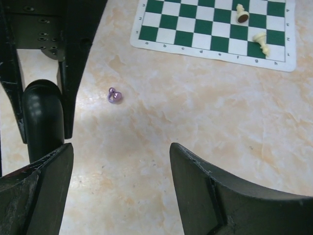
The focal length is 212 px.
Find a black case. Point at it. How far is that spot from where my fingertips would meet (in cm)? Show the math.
Where the fingertips would meet: at (121, 148), depth ~ 14.9 cm
Black case: at (42, 118), depth ~ 13.2 cm
Ahead = object depth - fingertip depth = 13.2 - 14.9 = -1.7 cm
Right of the fingertips ~ -4.9 cm
Down from the fingertips ~ -2.1 cm
Distance = sqrt(ahead**2 + right**2 + down**2) = sqrt((-1.7)**2 + (-4.9)**2 + (-2.1)**2) = 5.6 cm
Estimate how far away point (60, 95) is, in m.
0.143
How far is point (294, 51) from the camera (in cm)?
42.4
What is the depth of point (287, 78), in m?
0.408
